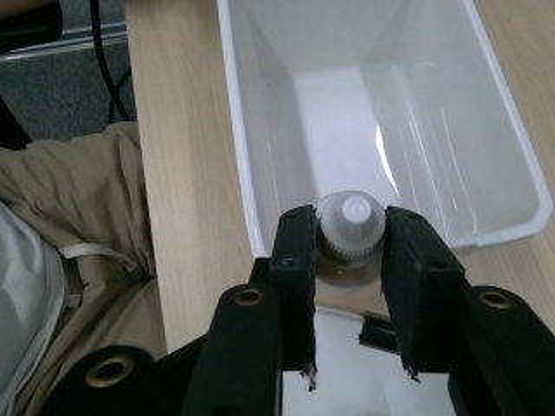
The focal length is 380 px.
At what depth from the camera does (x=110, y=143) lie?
0.474 m

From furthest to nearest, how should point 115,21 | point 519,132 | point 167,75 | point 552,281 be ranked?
point 115,21 > point 167,75 > point 552,281 > point 519,132

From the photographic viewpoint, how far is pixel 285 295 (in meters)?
0.076

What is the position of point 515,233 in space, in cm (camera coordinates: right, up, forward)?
(13.7, -1.4, 20.4)

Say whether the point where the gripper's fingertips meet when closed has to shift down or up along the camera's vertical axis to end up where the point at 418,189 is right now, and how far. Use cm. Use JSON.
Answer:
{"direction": "up", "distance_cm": 2.4}

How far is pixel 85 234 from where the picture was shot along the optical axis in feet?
1.486

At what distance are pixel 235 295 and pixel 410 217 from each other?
5.3cm

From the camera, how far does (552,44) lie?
1.287 feet

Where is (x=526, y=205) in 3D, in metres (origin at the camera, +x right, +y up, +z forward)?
(0.154, 0.002, 0.220)

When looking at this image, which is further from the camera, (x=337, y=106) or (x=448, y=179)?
(x=337, y=106)

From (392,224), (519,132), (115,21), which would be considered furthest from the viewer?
(115,21)

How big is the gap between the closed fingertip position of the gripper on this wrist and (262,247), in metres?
0.104

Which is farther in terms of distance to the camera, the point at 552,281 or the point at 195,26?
the point at 195,26

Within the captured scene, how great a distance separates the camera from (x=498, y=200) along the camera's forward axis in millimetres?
251

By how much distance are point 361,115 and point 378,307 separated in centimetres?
18.9

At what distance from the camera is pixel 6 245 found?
1.305ft

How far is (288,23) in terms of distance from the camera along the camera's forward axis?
1.075ft

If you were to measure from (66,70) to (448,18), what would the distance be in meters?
1.273

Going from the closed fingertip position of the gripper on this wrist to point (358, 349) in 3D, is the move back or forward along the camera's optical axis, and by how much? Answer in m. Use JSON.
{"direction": "forward", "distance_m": 0.174}

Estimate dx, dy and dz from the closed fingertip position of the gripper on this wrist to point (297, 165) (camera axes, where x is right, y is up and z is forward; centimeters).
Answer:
(0.1, 4.7, 25.2)

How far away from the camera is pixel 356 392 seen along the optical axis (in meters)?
0.276

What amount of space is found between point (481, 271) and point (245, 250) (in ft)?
0.699

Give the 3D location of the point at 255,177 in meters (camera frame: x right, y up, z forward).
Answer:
(-0.012, 0.018, 0.228)

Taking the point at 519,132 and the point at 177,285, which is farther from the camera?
the point at 177,285

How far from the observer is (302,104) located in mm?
384

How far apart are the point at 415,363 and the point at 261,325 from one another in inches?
1.43

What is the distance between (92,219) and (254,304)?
43.6 centimetres
